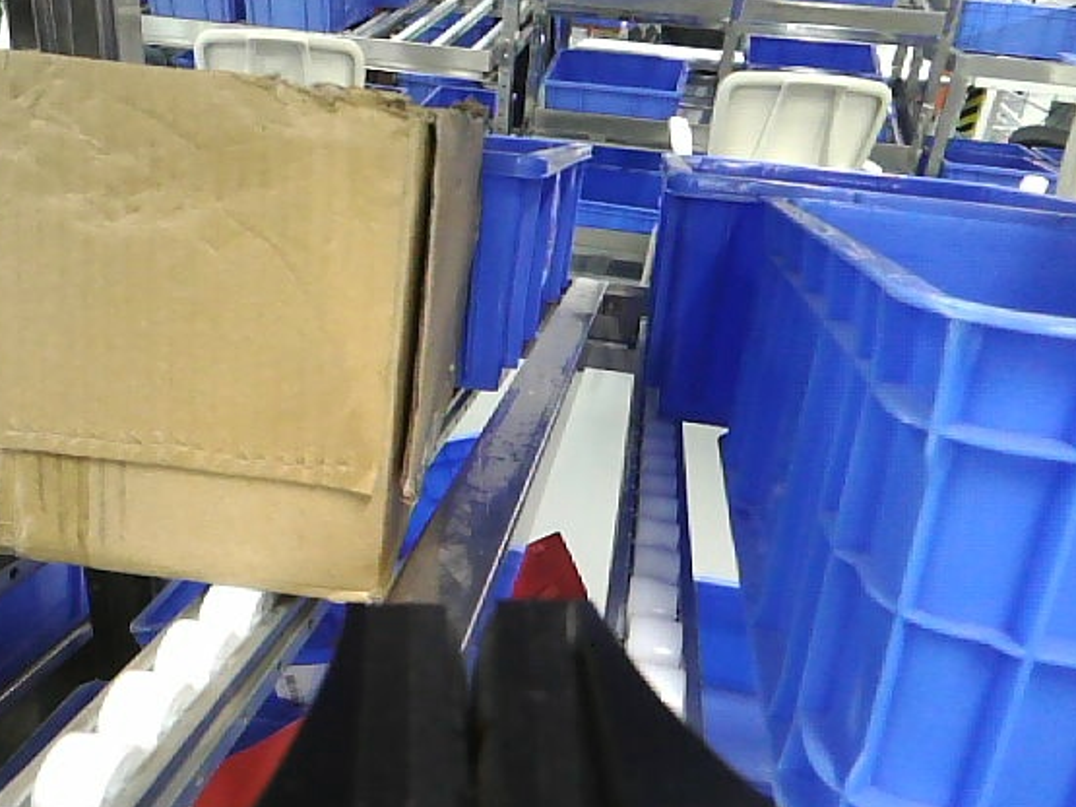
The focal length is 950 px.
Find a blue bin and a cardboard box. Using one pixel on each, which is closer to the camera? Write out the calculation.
Blue bin: at (908, 441), depth ≈ 24.7 cm
Cardboard box: at (154, 301), depth ≈ 35.0 cm
Depths: 24.7 < 35.0
Answer: blue bin
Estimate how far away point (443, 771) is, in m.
0.082
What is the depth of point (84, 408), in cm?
36.5
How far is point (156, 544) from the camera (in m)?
0.386
